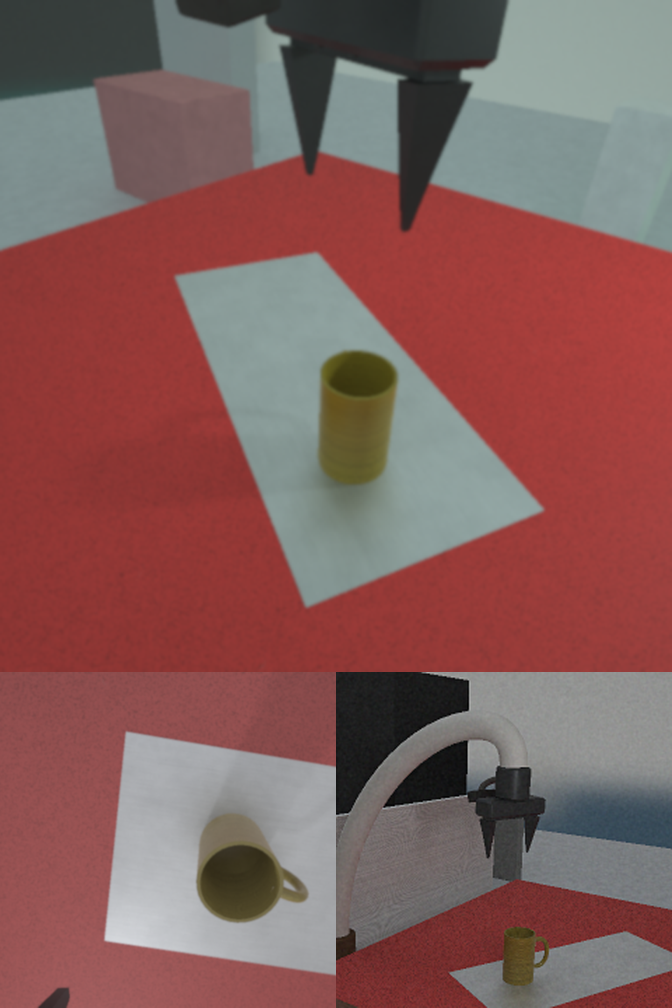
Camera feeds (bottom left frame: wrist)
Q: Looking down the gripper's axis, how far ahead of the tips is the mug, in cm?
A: 26.7 cm
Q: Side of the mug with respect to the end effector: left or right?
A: Right
